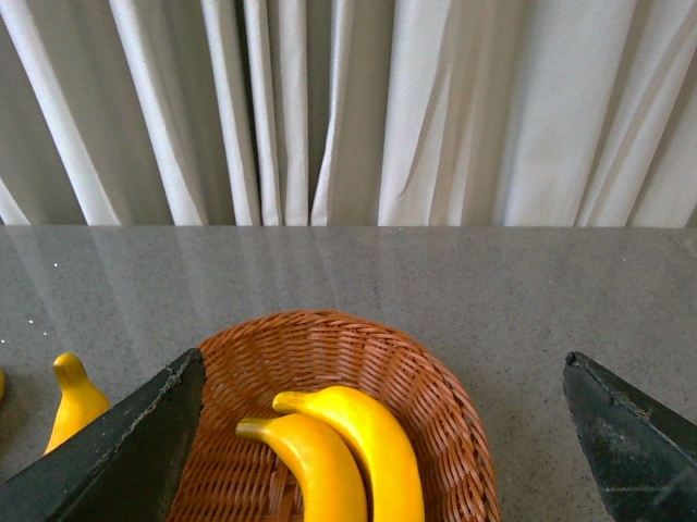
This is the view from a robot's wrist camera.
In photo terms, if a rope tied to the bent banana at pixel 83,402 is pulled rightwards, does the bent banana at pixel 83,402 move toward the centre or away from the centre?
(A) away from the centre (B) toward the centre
B
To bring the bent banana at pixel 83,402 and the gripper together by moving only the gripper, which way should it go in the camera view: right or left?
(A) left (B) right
A
